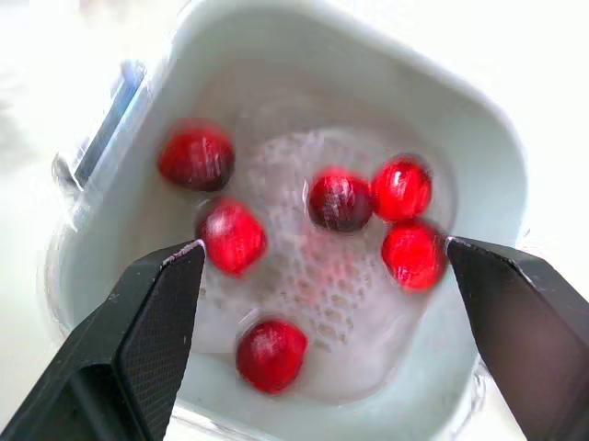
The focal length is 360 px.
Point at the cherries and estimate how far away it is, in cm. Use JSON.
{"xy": [230, 237], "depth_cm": 15.0}
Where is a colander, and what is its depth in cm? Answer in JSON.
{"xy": [304, 275], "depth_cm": 17.4}
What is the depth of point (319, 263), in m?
0.175
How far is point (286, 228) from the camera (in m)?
0.172
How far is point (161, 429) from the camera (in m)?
0.068
